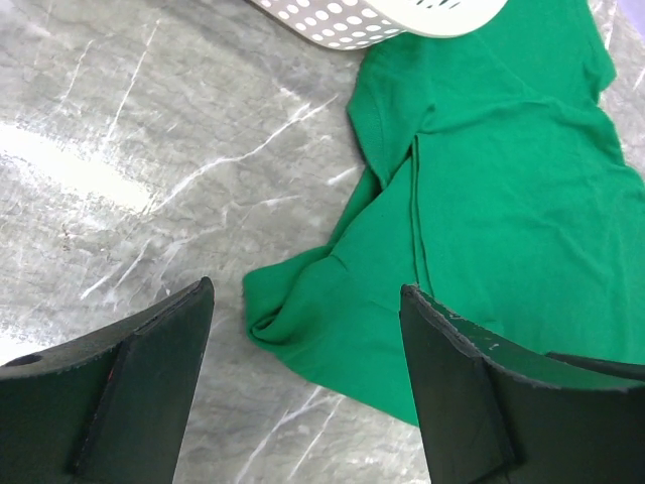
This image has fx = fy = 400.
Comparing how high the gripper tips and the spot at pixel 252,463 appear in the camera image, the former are higher.
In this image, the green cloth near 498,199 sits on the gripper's right.
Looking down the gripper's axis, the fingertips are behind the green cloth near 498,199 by 6.1 inches.
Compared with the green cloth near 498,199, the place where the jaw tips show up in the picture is lower.
